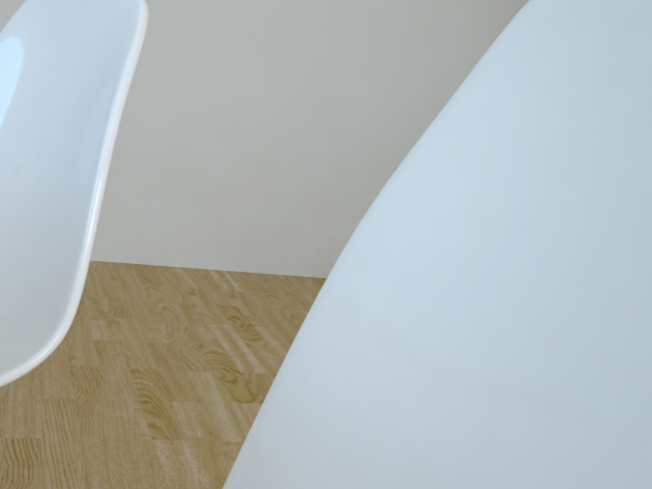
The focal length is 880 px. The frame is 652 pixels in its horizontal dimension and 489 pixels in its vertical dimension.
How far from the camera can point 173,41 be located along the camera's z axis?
3.44 meters

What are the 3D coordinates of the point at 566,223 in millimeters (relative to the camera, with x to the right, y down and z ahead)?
(100, -9, 366)

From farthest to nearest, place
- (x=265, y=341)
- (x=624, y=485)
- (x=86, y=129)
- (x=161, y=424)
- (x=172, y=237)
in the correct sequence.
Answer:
(x=172, y=237) → (x=265, y=341) → (x=161, y=424) → (x=86, y=129) → (x=624, y=485)

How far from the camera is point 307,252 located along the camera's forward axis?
12.5ft

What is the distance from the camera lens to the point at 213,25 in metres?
3.48

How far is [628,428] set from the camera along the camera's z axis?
0.30m

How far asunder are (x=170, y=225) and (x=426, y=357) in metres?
3.26

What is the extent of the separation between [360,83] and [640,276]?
348cm

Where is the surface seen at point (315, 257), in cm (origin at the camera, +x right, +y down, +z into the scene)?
(-5, 5, 384)

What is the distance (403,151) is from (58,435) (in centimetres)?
229

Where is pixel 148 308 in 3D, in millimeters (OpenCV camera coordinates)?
(-592, 211, 2986)

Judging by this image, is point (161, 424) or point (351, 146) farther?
point (351, 146)

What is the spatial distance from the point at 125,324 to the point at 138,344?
190 millimetres

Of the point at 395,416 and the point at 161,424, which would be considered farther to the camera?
the point at 161,424

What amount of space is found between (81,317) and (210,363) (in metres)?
0.51

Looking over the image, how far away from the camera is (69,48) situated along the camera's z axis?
3.58 ft

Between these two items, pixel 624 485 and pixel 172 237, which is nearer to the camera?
pixel 624 485

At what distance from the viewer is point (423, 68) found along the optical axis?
3.81 metres

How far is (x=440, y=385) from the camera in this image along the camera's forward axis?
0.40 m

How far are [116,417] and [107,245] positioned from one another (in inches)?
62.0

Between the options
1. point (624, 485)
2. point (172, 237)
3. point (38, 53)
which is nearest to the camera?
point (624, 485)

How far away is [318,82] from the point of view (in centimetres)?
367

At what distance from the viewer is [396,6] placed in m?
3.71
